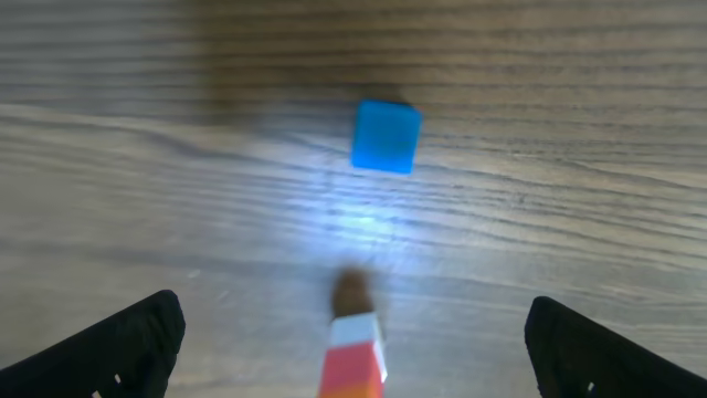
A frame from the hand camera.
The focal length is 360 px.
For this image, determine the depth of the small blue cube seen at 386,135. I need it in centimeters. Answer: 14.7 centimeters
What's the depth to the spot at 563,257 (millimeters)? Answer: 195 millimeters
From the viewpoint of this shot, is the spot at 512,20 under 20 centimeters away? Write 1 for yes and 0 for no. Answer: 1
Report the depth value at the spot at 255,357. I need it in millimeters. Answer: 226 millimeters
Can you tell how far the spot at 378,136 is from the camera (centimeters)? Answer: 14.8 centimeters
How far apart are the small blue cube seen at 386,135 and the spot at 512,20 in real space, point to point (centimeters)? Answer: 7.9 centimeters
